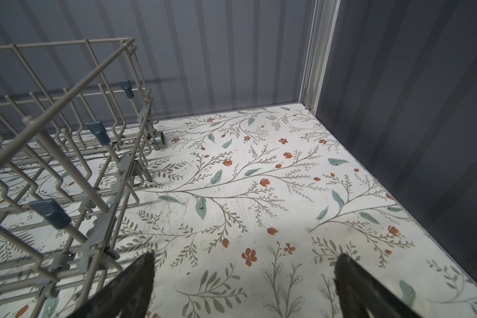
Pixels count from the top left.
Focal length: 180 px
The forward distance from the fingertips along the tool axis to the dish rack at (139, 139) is 0.147 m.
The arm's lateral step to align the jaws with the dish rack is 0.133 m left.
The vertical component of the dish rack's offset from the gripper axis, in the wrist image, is 0.008 m up.
